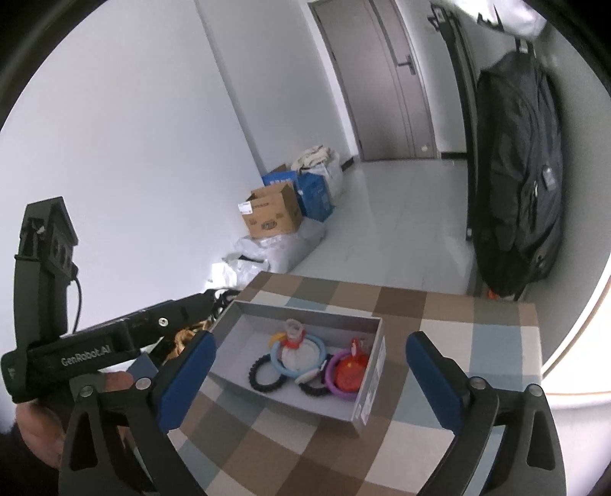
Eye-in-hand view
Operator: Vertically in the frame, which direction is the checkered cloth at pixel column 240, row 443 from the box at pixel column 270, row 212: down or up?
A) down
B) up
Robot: A
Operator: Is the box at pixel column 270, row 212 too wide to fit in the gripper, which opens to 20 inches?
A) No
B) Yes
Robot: A
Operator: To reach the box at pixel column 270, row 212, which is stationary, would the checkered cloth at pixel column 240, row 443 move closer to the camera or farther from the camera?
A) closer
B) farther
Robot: B
